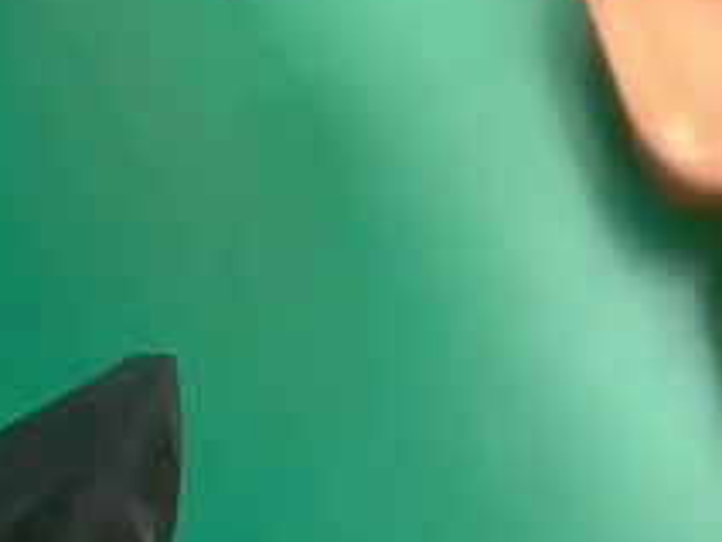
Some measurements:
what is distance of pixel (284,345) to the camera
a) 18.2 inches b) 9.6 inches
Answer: a)
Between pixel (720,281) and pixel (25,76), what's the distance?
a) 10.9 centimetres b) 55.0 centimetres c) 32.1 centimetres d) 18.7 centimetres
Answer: c)
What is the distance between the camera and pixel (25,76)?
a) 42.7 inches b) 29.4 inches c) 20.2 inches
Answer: c)
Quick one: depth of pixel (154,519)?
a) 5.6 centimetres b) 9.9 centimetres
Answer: b)
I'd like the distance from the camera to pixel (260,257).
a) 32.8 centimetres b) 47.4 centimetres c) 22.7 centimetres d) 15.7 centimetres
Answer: b)
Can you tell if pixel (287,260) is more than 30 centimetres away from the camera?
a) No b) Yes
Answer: b)
